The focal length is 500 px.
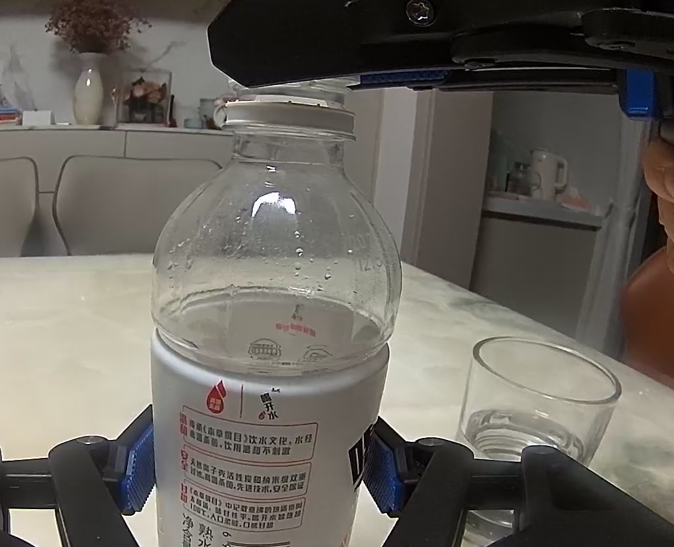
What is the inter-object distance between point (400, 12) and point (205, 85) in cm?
173.6

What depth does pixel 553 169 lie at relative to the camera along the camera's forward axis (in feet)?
7.48

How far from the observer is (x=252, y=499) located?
101mm

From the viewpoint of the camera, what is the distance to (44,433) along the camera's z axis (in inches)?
9.23

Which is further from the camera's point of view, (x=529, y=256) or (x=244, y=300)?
(x=529, y=256)

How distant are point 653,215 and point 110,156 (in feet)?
7.37

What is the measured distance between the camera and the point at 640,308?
2.692 feet

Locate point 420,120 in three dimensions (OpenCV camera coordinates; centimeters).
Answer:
(25.6, -45.4, 143.3)

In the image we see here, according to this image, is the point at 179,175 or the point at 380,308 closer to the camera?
the point at 380,308

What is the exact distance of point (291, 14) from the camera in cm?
8.2

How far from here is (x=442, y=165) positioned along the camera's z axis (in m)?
1.45

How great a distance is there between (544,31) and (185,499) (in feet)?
0.42

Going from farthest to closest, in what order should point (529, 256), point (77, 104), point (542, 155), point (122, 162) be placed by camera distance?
point (542, 155) > point (529, 256) > point (77, 104) > point (122, 162)

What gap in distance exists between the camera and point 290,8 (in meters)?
0.08

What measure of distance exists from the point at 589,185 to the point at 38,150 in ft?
7.36

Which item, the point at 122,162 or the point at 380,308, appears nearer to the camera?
the point at 380,308

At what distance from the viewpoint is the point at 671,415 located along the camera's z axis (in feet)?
1.18

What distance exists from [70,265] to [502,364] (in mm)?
544

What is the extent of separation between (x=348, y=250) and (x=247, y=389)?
36 mm

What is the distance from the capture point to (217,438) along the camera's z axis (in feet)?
0.33

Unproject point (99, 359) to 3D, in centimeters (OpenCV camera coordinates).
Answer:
(-17.4, 6.3, 33.6)

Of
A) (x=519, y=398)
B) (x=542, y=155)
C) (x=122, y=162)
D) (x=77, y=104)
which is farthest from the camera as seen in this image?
(x=542, y=155)

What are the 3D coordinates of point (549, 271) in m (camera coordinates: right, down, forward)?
(0.911, -0.018, 1.998)
